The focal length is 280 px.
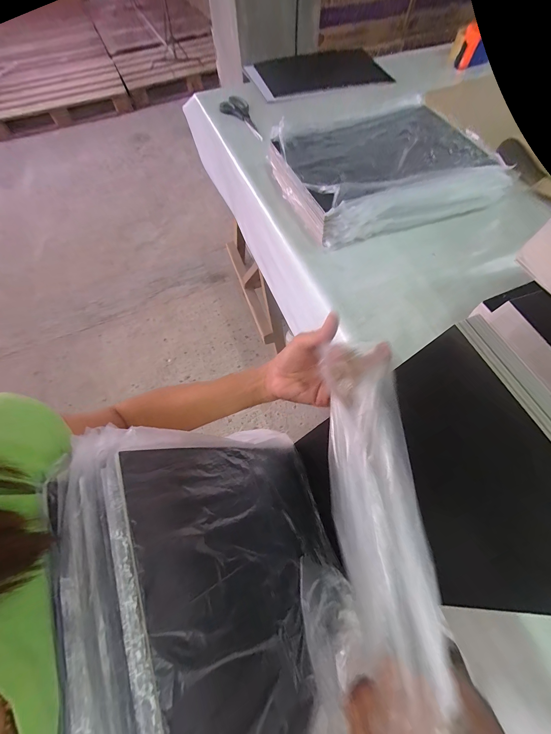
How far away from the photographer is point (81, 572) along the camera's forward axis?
0.189 metres

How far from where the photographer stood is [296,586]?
31.8 centimetres

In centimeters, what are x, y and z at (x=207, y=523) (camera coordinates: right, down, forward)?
(-6.3, 14.5, 25.7)

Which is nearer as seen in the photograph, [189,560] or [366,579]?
[366,579]

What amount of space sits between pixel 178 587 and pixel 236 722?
0.301 feet

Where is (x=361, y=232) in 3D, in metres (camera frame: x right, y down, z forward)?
(0.156, -0.244, 0.506)

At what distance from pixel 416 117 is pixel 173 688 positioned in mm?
873

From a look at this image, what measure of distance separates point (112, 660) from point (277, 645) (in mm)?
147

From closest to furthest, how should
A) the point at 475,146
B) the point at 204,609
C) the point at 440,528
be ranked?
the point at 204,609 → the point at 440,528 → the point at 475,146

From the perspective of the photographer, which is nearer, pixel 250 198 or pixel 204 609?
pixel 204 609

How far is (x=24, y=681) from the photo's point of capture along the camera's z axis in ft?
0.470

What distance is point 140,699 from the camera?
160 millimetres

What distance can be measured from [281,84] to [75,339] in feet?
4.199

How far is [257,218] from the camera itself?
0.701 m

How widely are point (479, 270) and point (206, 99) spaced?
2.461 feet

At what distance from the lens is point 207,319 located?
1.403 m

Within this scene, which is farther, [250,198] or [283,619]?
[250,198]

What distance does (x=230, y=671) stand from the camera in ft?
0.668

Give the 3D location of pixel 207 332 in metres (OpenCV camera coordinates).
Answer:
(-0.341, -0.171, 1.390)

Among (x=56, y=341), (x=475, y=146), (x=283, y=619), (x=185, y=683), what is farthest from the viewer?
(x=56, y=341)

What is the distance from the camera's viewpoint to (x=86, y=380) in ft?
4.062

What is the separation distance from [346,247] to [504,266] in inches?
10.57

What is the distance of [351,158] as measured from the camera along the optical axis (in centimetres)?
51.6
